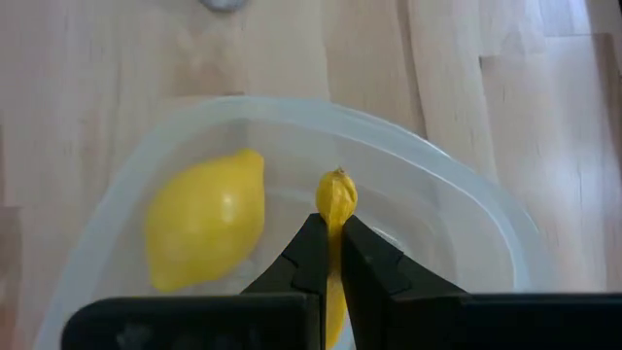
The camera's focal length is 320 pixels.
Question: What's the camera's distance to the slim yellow toy fruit at pixel column 335, row 193, in millimetres? Return JSON.
Answer: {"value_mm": 103}

Question: Is the width of the lemon at pixel column 204, row 222 above 20 mm? Return JSON.
Answer: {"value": true}

Question: Work out how far the slim yellow toy fruit at pixel column 335, row 193 is from the lemon at pixel column 204, row 222. Report lengths in millimetres. Return JSON.
Answer: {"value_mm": 48}

Question: Please report the distance between the lens and the lemon at pixel column 204, row 222. Report lengths in millimetres. Return JSON.
Answer: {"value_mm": 112}

